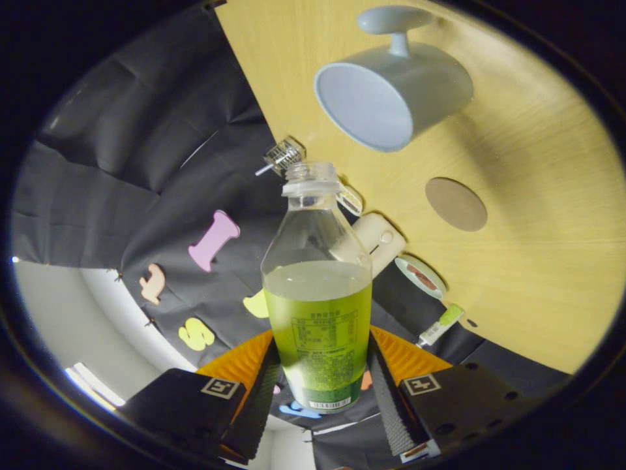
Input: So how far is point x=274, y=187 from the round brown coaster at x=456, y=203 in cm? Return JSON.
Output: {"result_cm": 70.1}
